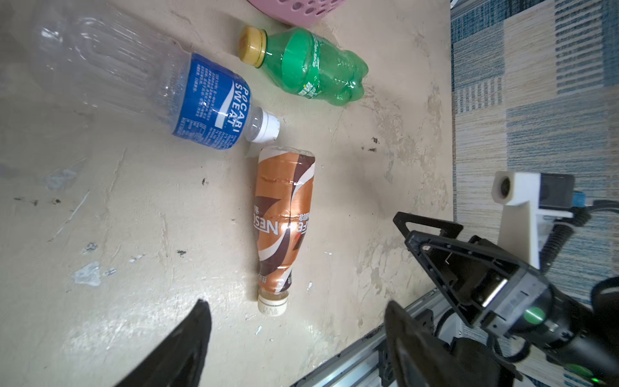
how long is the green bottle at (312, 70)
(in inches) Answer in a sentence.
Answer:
Measured along its longest side, the green bottle at (312, 70) is about 6.1 in.
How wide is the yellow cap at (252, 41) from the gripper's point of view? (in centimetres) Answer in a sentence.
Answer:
For the yellow cap at (252, 41), the width is 2.6 cm.
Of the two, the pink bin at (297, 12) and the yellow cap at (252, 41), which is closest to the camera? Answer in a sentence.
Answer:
Between the pink bin at (297, 12) and the yellow cap at (252, 41), the one that comes first in depth is the yellow cap.
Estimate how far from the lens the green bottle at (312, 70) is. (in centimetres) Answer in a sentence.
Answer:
The range from the camera to the green bottle at (312, 70) is 22.3 cm.
